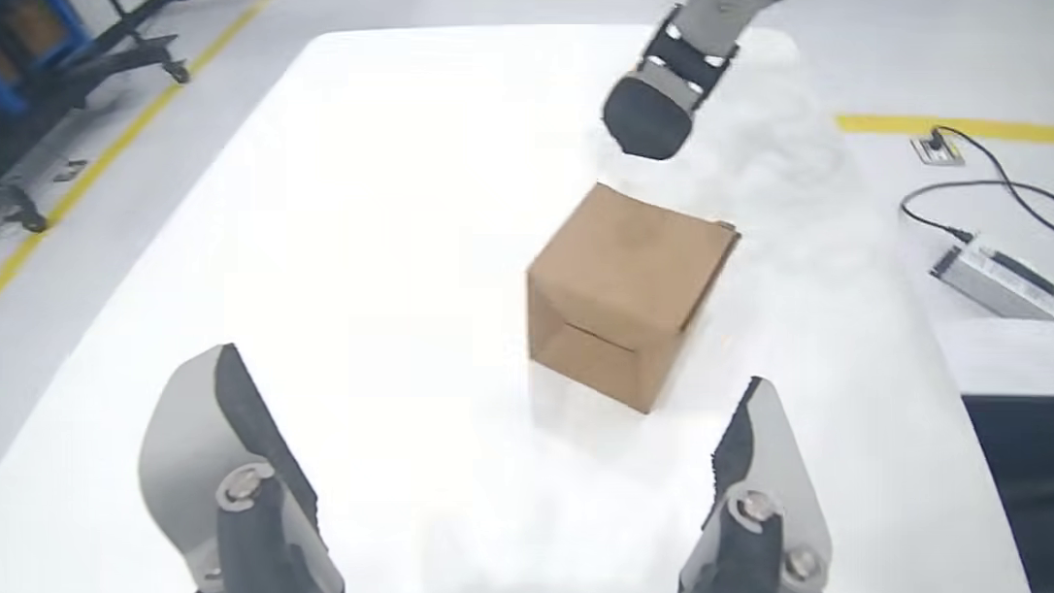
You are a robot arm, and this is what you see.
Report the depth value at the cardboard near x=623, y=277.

Its depth is about 226 mm.

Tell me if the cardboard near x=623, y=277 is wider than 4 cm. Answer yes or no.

Yes

